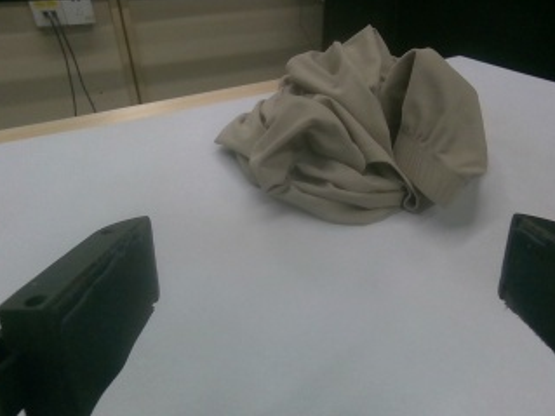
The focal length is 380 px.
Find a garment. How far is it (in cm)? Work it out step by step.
Pixel: (364, 127)
Edge pixels: (296, 208), (444, 60)
Size in the image = √((444 − 296)² + (208 − 60)²) = 209 px
Physical size ≈ 14.9 cm
Depth = focal length × physical size ÷ size in the image = 380 × 14.9 ÷ 209 = 27.1 cm
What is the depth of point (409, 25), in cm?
138.4
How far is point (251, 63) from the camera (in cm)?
176.2
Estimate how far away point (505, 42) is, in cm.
108.2
